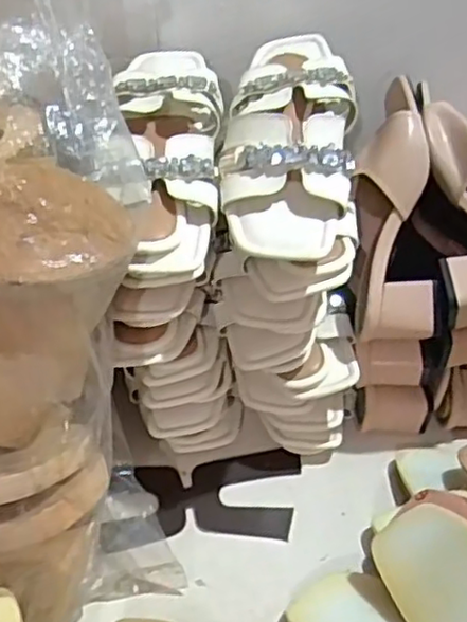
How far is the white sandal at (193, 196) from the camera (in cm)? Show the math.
Endpoints: (167, 51), (178, 283)
Physical span ≈ 18.5 cm
Span in the image = √((178 − 167)² + (283 − 51)²) = 232 px
Focal length ≈ 710 px
Depth = focal length × physical span ÷ span in the image = 710 × 18.5 ÷ 232 = 56.6 cm
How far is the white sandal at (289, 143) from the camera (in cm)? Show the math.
Endpoints: (294, 35), (281, 260)
Physical span ≈ 17.7 cm
Span in the image = √((294 − 281)² + (260 − 35)²) = 225 px
Depth = focal length × physical span ÷ span in the image = 710 × 17.7 ÷ 225 = 55.9 cm
